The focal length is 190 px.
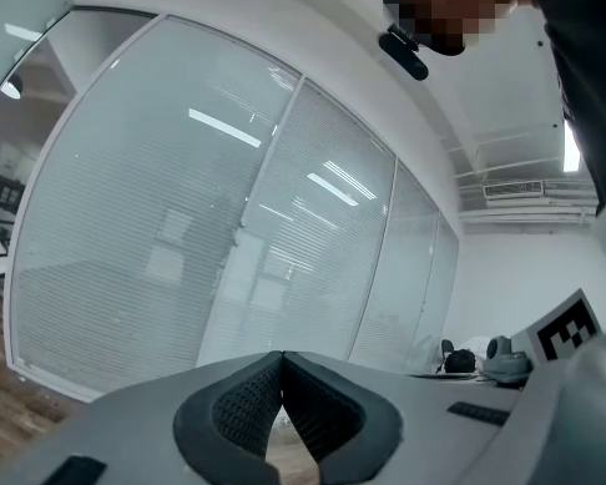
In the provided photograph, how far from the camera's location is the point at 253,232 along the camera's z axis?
3.199ft

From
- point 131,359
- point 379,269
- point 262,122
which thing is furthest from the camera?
point 379,269

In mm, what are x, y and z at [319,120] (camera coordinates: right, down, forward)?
(136, -887, 1261)

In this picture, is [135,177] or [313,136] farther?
[313,136]

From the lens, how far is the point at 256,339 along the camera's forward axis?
962 millimetres

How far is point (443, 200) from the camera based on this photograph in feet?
8.181

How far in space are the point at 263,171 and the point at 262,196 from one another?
0.142m

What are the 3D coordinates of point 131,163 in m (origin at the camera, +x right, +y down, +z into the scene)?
(-0.797, -0.398, 0.657)

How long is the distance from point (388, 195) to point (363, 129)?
625mm

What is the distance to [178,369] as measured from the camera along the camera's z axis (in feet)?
2.412

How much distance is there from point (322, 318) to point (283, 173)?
3.160 feet

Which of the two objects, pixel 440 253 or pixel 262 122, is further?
pixel 440 253

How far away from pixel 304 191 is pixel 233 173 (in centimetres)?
44.1

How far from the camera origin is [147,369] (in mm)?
650

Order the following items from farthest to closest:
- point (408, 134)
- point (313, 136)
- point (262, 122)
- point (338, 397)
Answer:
point (408, 134) → point (313, 136) → point (262, 122) → point (338, 397)

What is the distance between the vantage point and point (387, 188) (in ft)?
5.441

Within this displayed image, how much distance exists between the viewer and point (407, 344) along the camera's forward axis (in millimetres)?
1912

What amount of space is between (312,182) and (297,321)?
883mm

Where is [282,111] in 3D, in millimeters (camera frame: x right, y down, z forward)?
(-115, -855, 1101)

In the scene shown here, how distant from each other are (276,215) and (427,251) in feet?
6.480

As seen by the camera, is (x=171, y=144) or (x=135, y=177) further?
(x=171, y=144)

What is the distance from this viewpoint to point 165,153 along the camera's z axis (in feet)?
2.441

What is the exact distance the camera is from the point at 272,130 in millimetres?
1059
